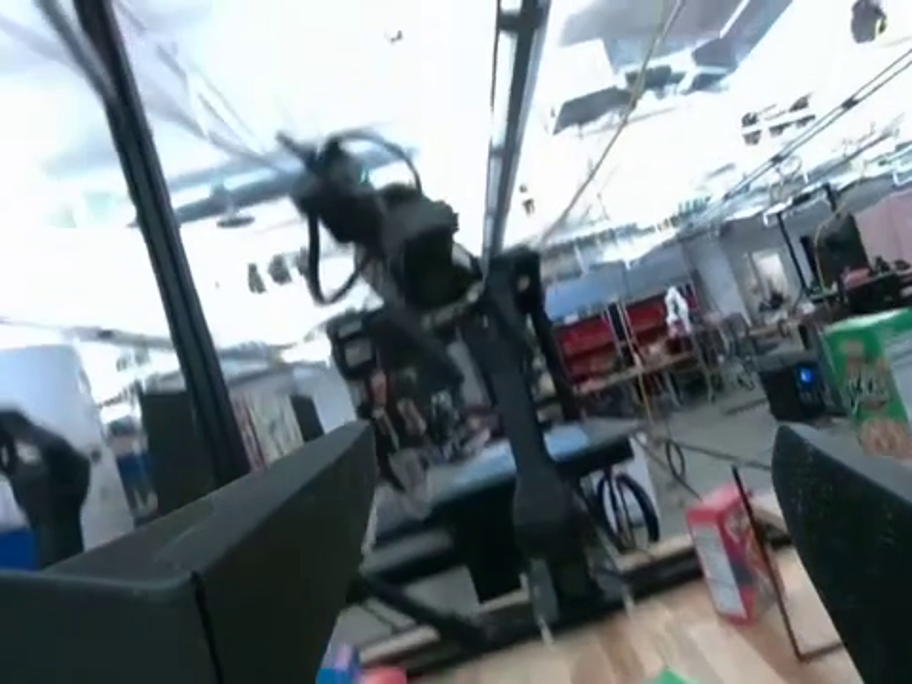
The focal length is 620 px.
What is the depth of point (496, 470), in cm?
121.5
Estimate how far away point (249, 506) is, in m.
0.072
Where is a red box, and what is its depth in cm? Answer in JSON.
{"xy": [734, 561], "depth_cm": 63.2}
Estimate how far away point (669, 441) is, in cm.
462.3
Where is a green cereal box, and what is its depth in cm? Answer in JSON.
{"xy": [878, 344], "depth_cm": 46.4}
